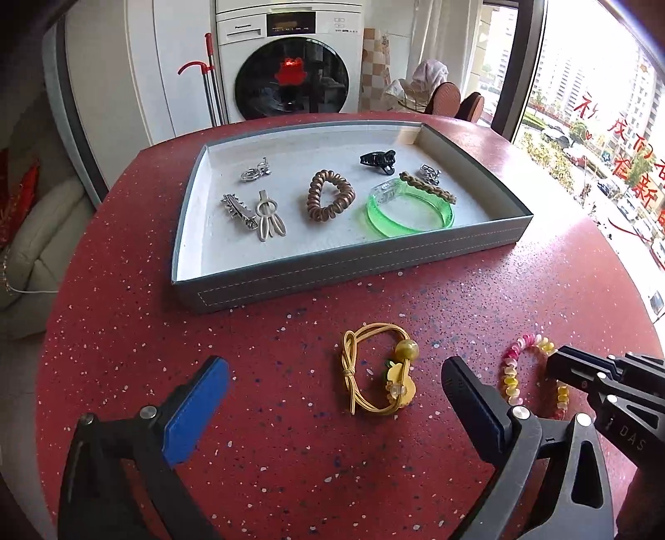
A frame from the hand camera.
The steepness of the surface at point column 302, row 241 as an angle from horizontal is 2°.
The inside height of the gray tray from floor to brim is 3.2 centimetres.
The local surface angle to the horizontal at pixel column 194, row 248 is 83°.
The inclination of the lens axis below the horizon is 51°.
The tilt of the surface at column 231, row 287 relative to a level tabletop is 89°.
